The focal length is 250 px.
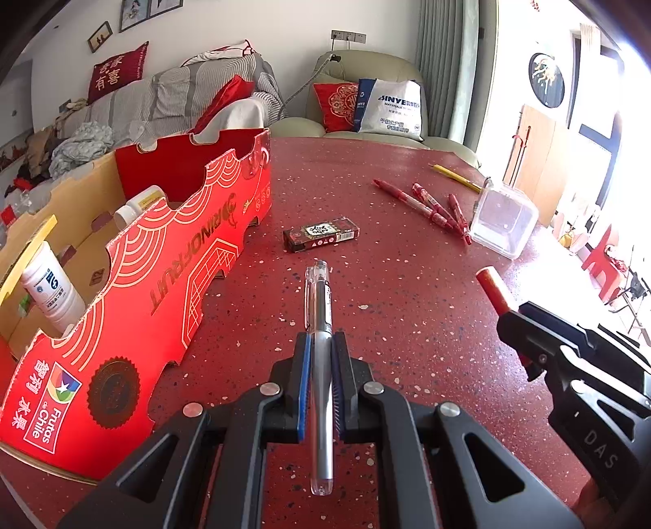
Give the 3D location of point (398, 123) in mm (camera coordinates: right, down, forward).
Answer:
(374, -721, 963)

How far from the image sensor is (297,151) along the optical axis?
44.6 centimetres

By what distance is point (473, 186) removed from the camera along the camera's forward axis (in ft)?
1.25

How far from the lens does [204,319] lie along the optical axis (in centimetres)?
15.8

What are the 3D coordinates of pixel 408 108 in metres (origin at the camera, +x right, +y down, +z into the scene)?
(0.418, -0.788, 0.912)

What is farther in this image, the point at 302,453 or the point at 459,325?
the point at 459,325

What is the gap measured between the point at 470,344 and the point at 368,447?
0.10 meters

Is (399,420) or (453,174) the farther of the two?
(453,174)

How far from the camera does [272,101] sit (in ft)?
3.81

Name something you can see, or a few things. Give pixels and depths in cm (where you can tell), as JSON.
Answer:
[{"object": "red table", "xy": [407, 285], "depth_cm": 19.1}, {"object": "clear pen", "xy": [320, 325]}, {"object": "red cardboard box", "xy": [162, 265], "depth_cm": 10.4}]

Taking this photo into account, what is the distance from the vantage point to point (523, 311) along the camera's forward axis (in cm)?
11.5

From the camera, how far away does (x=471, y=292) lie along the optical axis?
18.9 cm

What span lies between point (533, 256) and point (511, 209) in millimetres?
97

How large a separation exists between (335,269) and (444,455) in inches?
6.33

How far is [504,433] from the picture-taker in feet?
0.33

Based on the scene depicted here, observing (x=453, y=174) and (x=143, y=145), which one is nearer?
(x=453, y=174)

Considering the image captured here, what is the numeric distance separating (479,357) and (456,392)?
0.04 meters

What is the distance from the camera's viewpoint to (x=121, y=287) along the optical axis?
7.7cm
